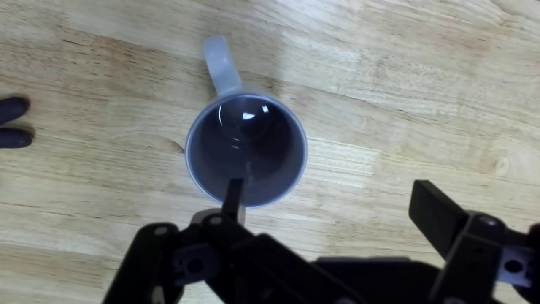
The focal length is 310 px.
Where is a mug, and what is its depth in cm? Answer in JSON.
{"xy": [246, 142], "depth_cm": 31.7}
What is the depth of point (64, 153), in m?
0.328
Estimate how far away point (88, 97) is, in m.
0.311
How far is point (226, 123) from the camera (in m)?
0.315
